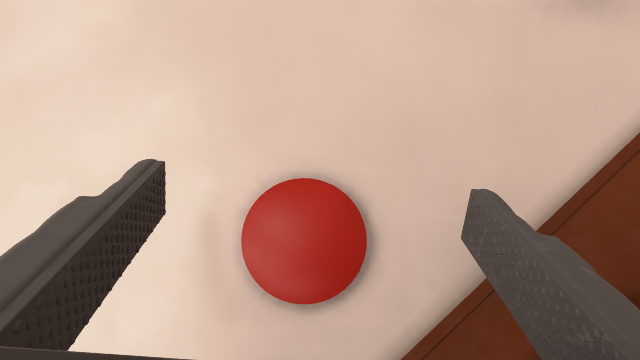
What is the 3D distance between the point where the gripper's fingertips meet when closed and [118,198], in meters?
0.082

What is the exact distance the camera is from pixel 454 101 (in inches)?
11.83

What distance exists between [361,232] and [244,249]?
66 millimetres

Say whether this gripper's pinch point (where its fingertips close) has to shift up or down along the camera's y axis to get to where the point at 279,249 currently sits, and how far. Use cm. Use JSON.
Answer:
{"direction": "down", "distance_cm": 2.9}

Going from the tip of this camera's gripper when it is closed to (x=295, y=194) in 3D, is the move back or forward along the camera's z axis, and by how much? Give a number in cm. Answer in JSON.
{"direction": "forward", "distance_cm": 6.3}

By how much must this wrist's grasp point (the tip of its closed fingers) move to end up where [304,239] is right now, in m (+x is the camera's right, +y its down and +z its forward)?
(-0.008, 0.023, 0.056)

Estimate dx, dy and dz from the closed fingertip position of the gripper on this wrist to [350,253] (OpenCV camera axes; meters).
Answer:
(0.018, 0.032, 0.059)

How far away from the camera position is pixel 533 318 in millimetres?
145

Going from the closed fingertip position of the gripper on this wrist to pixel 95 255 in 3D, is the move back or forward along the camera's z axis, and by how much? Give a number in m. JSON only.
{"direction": "back", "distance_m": 0.073}

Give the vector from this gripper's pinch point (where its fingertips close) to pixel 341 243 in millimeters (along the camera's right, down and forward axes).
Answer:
(13, 26, 59)

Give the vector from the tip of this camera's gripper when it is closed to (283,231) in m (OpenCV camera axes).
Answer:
(-0.019, 0.019, 0.056)

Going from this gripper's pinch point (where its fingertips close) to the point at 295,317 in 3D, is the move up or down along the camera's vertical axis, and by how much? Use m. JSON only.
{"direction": "down", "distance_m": 0.068}

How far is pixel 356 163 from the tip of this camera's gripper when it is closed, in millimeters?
86

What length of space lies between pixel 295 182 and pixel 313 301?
0.218 ft

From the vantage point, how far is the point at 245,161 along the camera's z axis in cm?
28.4

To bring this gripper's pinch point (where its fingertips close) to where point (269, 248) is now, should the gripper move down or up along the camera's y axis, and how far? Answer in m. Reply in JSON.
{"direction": "down", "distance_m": 0.028}

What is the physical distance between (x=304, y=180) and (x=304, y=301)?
2.63 inches

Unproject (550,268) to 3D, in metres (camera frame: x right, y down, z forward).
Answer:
(0.068, 0.026, 0.143)

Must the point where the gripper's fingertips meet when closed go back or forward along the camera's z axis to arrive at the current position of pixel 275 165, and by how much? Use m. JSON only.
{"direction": "forward", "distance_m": 0.077}

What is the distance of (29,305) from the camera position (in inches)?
4.05
